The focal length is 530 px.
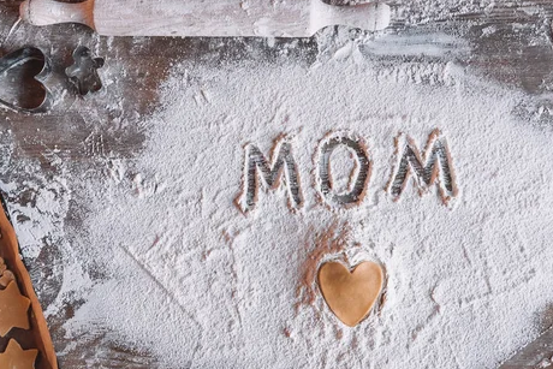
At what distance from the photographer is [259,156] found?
843mm

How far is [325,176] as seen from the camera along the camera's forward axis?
2.75ft

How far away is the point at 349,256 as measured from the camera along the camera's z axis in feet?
2.64

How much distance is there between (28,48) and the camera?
2.74 feet

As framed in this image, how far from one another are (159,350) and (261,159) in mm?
349

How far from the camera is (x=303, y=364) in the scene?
84 centimetres

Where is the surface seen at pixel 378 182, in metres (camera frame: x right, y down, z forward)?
(0.16, 0.00, 0.83)

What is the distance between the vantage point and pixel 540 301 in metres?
0.82

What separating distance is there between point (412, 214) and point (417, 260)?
7 cm

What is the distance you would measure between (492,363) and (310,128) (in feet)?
1.55

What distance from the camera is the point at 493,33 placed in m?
0.82

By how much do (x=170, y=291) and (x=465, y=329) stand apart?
474 millimetres

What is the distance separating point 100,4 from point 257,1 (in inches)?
9.0

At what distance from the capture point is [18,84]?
2.82ft

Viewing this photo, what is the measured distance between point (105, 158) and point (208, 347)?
0.35 m

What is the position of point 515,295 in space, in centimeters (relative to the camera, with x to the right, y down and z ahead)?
(38, 17, 82)

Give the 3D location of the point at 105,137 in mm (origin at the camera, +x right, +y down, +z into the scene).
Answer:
(-272, -75, 851)

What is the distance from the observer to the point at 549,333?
32.3 inches
